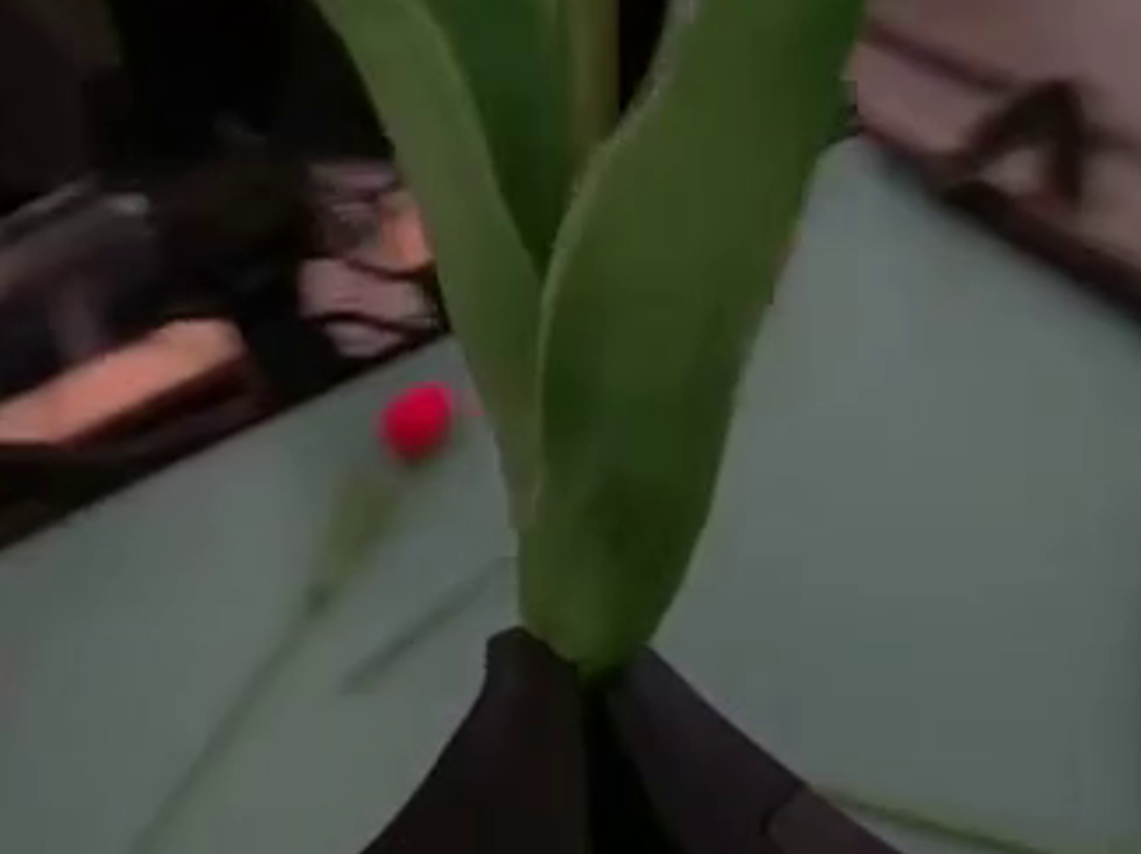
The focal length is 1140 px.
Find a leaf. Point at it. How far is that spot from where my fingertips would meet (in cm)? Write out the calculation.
Where the fingertips would meet: pixel (586, 687), depth: about 10.9 cm
Leaf: pixel (694, 183), depth: about 8.4 cm
Ahead = object depth - fingertip depth = 8.4 - 10.9 = -2.5 cm
Right of the fingertips: about 0.6 cm
Down from the fingertips: about -4.1 cm
Total distance = sqrt(ahead^2 + right^2 + down^2) = sqrt((-2.5)^2 + 0.6^2 + (-4.1)^2) = 4.8 cm
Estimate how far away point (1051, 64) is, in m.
2.293
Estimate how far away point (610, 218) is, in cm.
8.7
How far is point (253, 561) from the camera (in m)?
0.592
